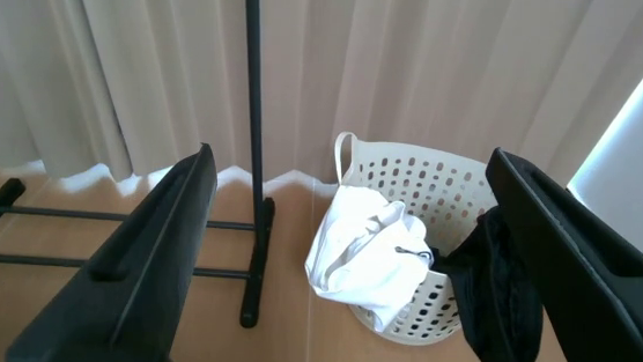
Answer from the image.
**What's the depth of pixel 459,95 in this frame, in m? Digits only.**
1.023

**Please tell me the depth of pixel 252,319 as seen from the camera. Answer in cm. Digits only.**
86.7

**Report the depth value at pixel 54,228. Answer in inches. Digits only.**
41.0

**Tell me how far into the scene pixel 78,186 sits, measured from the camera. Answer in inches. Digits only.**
46.1

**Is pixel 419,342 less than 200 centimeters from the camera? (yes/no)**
yes

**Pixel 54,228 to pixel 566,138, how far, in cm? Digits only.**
150.1

